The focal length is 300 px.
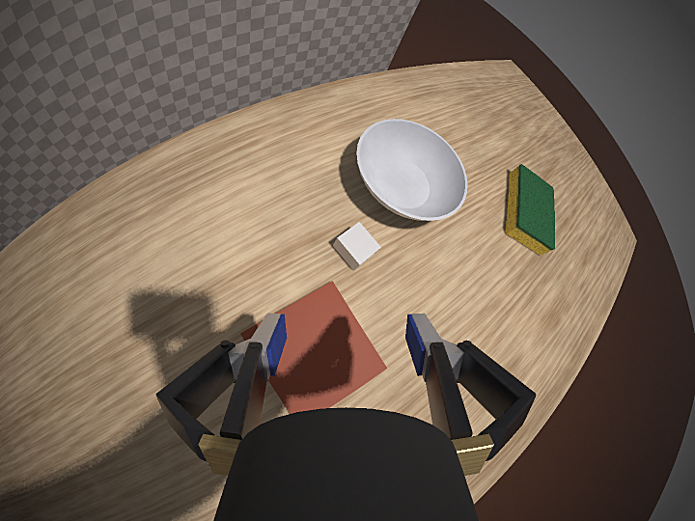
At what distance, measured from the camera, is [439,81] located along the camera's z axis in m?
0.414

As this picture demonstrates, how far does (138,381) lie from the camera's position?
0.670 feet

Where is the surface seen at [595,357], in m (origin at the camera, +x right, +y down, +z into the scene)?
(1.700, 0.666, 1.499)

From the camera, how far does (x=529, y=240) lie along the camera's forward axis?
33.5 cm

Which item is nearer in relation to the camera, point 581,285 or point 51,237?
point 51,237

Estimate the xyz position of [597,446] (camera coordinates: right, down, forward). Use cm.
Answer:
(178.3, 132.3, 131.5)

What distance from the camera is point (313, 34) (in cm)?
60.0

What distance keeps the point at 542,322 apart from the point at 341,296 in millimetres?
264

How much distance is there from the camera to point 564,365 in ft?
1.033

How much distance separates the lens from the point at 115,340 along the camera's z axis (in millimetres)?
208

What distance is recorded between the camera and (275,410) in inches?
9.00

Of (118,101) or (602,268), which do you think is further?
(118,101)

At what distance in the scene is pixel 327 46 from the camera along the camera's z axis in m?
0.668

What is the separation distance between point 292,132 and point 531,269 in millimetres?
340

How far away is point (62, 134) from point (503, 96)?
0.893 metres

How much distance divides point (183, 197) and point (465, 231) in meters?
0.307

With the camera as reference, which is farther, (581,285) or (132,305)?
(581,285)
